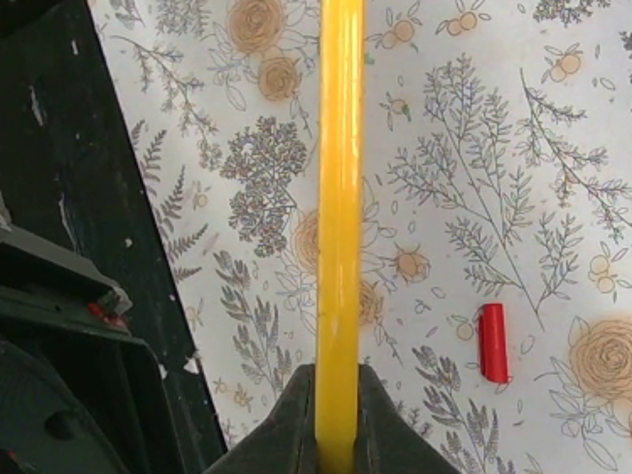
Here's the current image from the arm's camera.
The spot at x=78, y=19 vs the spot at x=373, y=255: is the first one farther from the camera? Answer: yes
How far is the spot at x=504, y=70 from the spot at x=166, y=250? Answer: about 23.7 centimetres
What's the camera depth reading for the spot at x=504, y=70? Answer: about 35.8 centimetres
